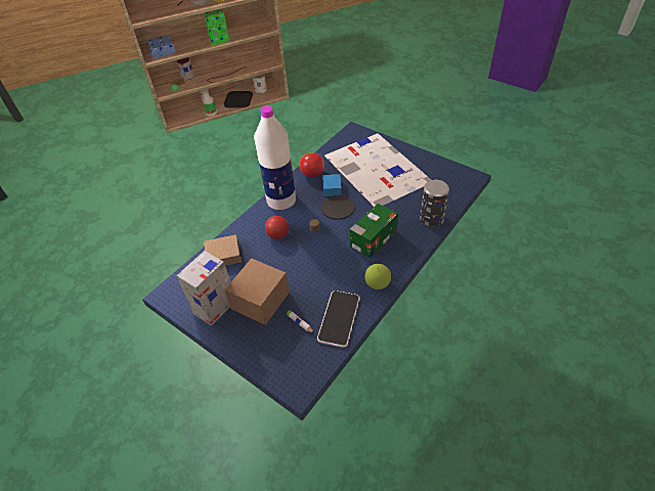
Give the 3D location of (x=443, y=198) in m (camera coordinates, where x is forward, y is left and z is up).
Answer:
(1.302, -0.304, 0.122)

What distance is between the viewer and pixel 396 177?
152.6cm

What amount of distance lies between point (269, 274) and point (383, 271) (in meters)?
0.275

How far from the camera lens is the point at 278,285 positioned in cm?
118.7

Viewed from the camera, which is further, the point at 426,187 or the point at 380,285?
the point at 426,187

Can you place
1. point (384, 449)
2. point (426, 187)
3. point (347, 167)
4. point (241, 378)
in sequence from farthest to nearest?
1. point (241, 378)
2. point (384, 449)
3. point (347, 167)
4. point (426, 187)

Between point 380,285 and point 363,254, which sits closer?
point 380,285

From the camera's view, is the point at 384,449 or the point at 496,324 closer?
the point at 384,449

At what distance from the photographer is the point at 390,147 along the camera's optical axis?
5.330 ft

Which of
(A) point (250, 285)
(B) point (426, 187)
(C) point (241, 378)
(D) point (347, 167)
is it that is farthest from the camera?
(C) point (241, 378)

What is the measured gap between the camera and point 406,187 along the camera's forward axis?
1493mm

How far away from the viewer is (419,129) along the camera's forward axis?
2.875 metres

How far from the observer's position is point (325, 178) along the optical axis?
4.901 feet

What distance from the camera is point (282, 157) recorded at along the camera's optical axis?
1327 mm

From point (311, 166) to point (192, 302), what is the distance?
0.562 m

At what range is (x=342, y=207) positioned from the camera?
1.447m

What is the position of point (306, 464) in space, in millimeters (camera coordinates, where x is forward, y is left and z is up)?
(1669, 70, -736)

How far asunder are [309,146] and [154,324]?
1317 mm

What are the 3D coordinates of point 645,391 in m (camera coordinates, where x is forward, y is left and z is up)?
(1.777, -1.134, -0.520)

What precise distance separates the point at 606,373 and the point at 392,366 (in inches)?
30.70

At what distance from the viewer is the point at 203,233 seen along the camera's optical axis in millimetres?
2408

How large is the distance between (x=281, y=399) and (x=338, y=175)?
2.312 feet

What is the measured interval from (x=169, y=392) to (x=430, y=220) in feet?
3.891
